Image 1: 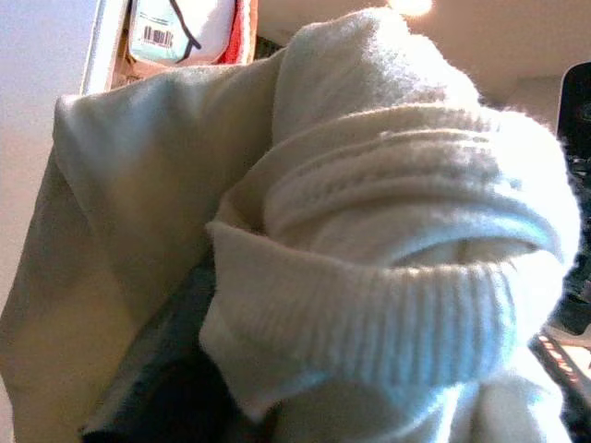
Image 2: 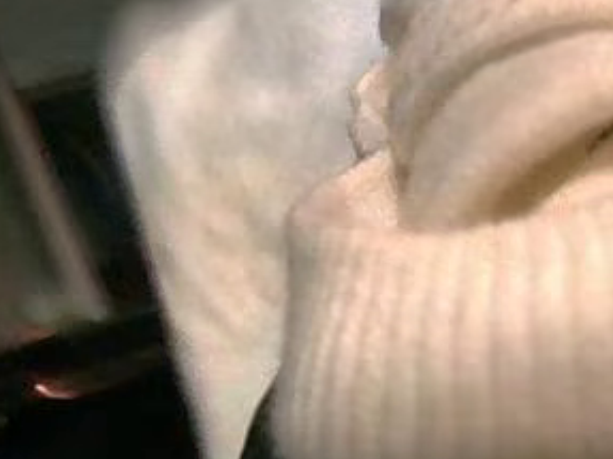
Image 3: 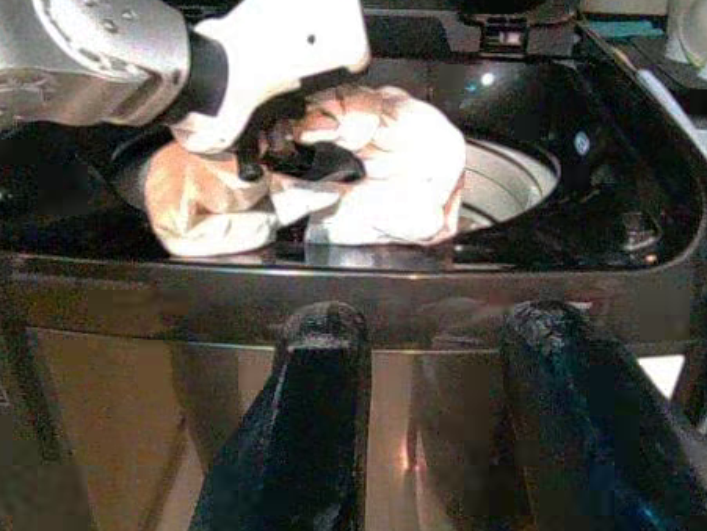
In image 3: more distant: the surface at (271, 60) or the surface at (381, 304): the surface at (381, 304)
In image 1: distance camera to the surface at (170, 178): 86 mm
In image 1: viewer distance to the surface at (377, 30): 68 mm
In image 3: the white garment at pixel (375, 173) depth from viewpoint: 399 mm
